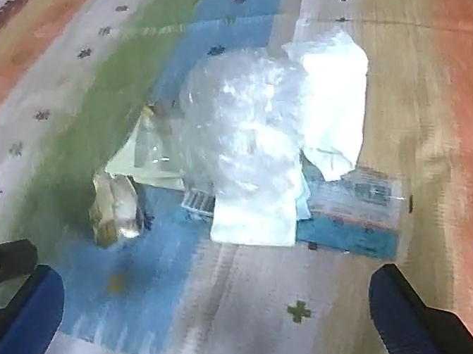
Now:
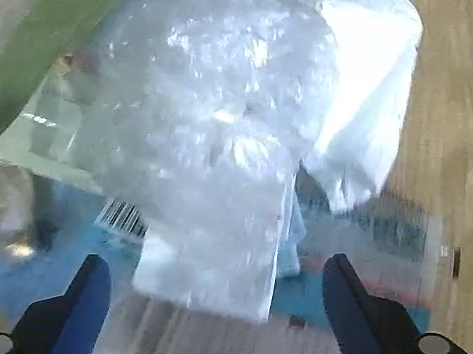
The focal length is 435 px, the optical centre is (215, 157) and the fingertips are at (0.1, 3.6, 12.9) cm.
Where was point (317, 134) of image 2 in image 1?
[307, 132]
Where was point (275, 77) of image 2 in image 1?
[280, 103]
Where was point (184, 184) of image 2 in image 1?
[238, 166]
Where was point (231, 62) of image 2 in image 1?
[256, 97]
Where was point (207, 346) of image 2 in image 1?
[260, 266]
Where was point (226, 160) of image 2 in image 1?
[259, 150]
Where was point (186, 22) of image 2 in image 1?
[231, 79]
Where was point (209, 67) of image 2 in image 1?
[245, 101]
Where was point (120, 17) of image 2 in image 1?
[169, 78]
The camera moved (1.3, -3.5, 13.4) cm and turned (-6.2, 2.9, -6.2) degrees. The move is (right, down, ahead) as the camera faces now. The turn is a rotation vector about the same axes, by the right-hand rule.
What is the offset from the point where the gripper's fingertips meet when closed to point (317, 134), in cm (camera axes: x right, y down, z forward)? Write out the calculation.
In image 1: (307, 132)
Lens distortion: small
With the camera's turn undone = (307, 132) rotated by (6.2, -2.9, 6.2) degrees = (290, 94)
Disparity in y = 94 − 134 = -40 px
Pixels from centre = 94 − 157 = -63 px
Depth = (focal length × move down − pixels from centre × move ahead) ÷ disparity = (435 × (-3.5) − (-63) × 13.4) ÷ (-40) = (-1522.5 − (-844.2)) ÷ (-40) = -678.3 ÷ (-40) = 17.0 cm
Right of the camera = (x − centre x) × depth ÷ focal length = (317 − 215) × 17.0 ÷ 435 = 4.0 cm
Down from the camera = (y − centre y) × depth ÷ focal length = (134 − 157) × 17.0 ÷ 435 = -0.9 cm
From the fingertips = (right, down, depth) − fingertips = (4.0, -0.9, 17.0) − (0.1, 3.6, 12.9) = (3.9, -4.5, 4.1) cm
Between the fingers? no
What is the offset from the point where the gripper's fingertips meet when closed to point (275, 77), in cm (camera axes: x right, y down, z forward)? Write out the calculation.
In image 1: (280, 103)
Lens distortion: small
With the camera's turn undone = (280, 103) rotated by (6.2, -2.9, 6.2) degrees = (267, 61)
Disparity in y = 61 − 77 = -16 px
Pixels from centre = 61 − 157 = -96 px
Depth = (focal length × move down − pixels from centre × move ahead) ÷ disparity = (435 × (-3.5) − (-96) × 13.4) ÷ (-16) = (-1522.5 − (-1286.4)) ÷ (-16) = -236.1 ÷ (-16) = 14.8 cm
Right of the camera = (x − centre x) × depth ÷ focal length = (275 − 215) × 14.8 ÷ 435 = 2.0 cm
Down from the camera = (y − centre y) × depth ÷ focal length = (77 − 157) × 14.8 ÷ 435 = -2.7 cm
From the fingertips = (right, down, depth) − fingertips = (2.0, -2.7, 14.8) − (0.1, 3.6, 12.9) = (1.9, -6.3, 1.9) cm
Between the fingers? no
